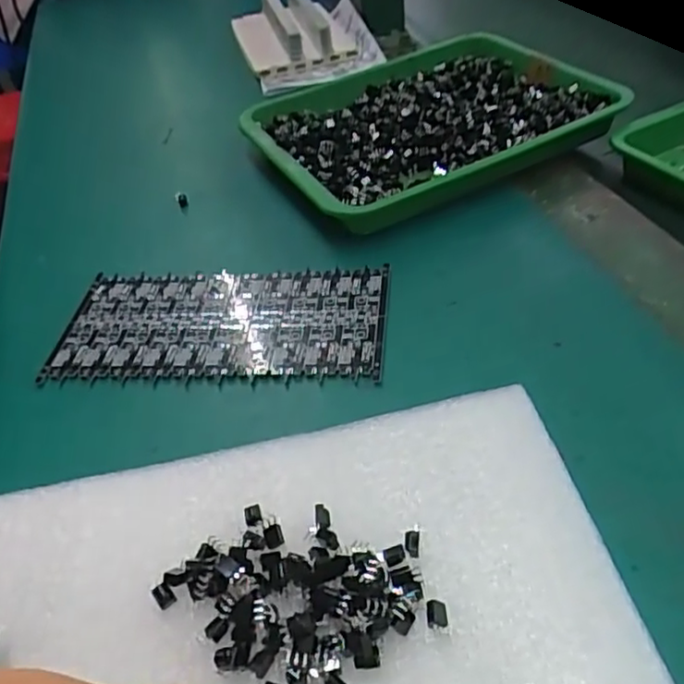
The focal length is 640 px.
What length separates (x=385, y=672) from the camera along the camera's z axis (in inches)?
7.33

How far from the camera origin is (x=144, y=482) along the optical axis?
0.802 feet

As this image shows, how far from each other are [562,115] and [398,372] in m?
0.225

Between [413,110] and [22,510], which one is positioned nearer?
[22,510]

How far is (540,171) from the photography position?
15.29 inches

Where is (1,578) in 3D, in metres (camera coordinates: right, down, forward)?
(-0.119, 0.083, 0.223)

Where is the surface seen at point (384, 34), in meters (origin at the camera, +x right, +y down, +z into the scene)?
(0.039, -0.284, 0.590)

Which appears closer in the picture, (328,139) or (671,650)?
(671,650)

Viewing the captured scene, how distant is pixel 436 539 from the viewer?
21.1 cm

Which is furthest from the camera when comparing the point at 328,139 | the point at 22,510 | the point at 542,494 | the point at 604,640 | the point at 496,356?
the point at 328,139

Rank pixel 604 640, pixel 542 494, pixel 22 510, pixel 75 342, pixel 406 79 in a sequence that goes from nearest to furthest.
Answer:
1. pixel 604 640
2. pixel 542 494
3. pixel 22 510
4. pixel 75 342
5. pixel 406 79

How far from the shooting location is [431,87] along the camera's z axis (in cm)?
47.1

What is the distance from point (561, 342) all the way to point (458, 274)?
2.77 inches

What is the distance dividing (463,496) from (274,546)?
0.221 feet

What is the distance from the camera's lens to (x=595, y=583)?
0.195 meters

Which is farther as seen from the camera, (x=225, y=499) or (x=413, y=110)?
(x=413, y=110)

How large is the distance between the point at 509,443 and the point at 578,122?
0.240 metres

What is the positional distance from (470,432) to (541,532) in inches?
1.80

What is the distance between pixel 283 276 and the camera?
0.337 meters

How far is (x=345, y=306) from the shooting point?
1.036 feet

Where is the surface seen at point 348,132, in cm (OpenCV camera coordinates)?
(0.4, -13.8, 42.2)

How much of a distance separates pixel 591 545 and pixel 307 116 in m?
0.345

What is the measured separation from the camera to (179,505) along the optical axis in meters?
0.234
